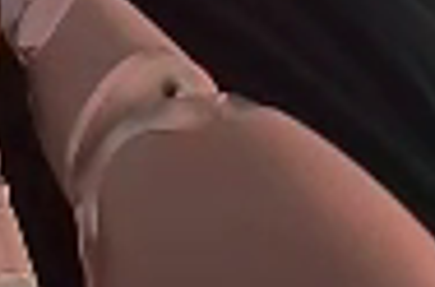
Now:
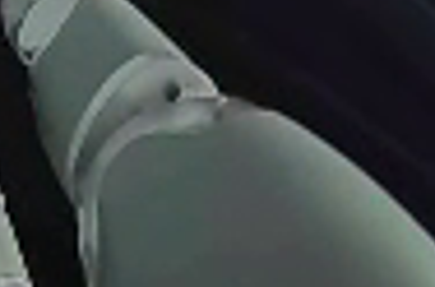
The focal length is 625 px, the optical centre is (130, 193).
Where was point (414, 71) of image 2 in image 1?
[337, 8]
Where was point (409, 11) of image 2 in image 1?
out of view
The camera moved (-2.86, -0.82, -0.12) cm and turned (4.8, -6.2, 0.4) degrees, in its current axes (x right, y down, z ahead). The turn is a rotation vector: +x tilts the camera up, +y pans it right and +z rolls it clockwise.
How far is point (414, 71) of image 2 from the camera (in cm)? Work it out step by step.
In image 1: (337, 8)
Lens distortion: too large to triangulate
Depth ≈ 141.1 cm
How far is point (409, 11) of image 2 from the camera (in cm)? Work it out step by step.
In image 1: out of view, so can't triangulate
Depth ≈ 154.5 cm
